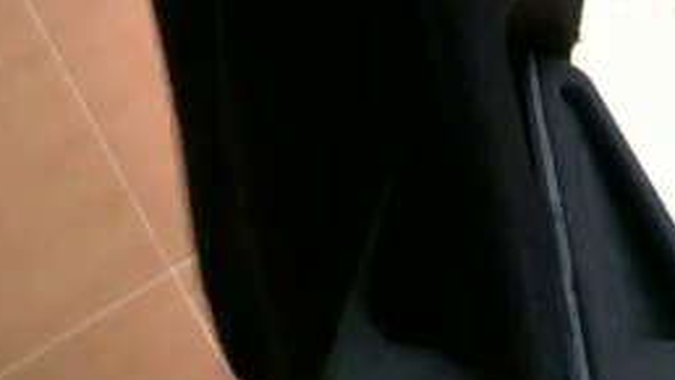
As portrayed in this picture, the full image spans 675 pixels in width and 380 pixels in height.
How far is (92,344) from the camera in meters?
1.155

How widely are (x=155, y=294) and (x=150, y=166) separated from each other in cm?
19.2

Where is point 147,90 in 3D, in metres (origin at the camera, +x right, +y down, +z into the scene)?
(-0.282, -0.153, 1.313)

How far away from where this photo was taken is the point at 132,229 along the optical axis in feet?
3.992

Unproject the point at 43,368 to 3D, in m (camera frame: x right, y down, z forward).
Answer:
(-0.369, 0.224, 1.152)

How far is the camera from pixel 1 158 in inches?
50.99

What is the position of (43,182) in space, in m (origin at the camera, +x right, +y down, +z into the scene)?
(-0.415, -0.015, 1.268)

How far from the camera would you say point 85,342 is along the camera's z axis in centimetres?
115.9

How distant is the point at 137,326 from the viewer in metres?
1.156

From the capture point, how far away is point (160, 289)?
117.3 cm

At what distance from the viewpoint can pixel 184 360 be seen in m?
1.129

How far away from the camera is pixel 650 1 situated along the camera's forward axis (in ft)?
4.250

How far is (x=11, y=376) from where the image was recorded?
45.40 inches

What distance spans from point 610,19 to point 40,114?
0.889 meters

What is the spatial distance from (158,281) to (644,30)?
81.3cm
